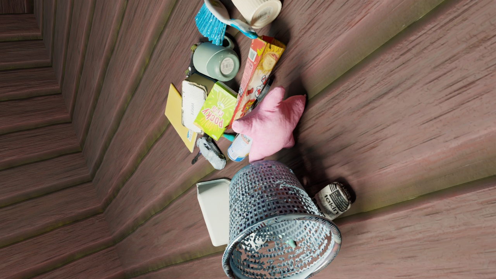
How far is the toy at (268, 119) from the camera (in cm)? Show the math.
Edges: (234, 131), (305, 95)
Real size ≈ 16.7 cm
Size in the image = √((305 − 234)² + (131 − 95)²) = 80 px
Focal length ≈ 360 px
Distance = focal length × real size / size in the image = 360 × 16.7 / 80 = 75.2 cm
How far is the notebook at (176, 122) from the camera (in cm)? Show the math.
Edges: (168, 93), (193, 152)
Real size ≈ 22.0 cm
Size in the image = √((193 − 168)² + (152 − 93)²) = 64 px
Distance = focal length × real size / size in the image = 360 × 22.0 / 64 = 123.8 cm
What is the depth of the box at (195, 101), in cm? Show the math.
Edges: (201, 75), (188, 129)
Real size ≈ 16.1 cm
Size in the image = √((201 − 188)² + (129 − 75)²) = 56 px
Distance = focal length × real size / size in the image = 360 × 16.1 / 56 = 103.5 cm
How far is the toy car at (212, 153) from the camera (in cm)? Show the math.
Edges: (199, 137), (222, 169)
Real size ≈ 12.0 cm
Size in the image = √((222 − 199)² + (169 − 137)²) = 39 px
Distance = focal length × real size / size in the image = 360 × 12.0 / 39 = 110.8 cm
